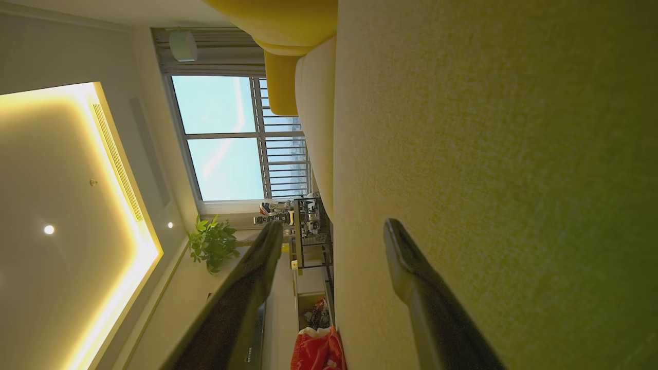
Prompt: Guess how far the garment located at (318,349) is from the lens.
Response: approx. 0.50 metres

Prompt: Guess how far the surface at (458,110) is from the lens.
Response: approx. 0.12 metres

Prompt: Guess how far the surface at (146,154) is from the lens.
Response: approx. 3.40 metres

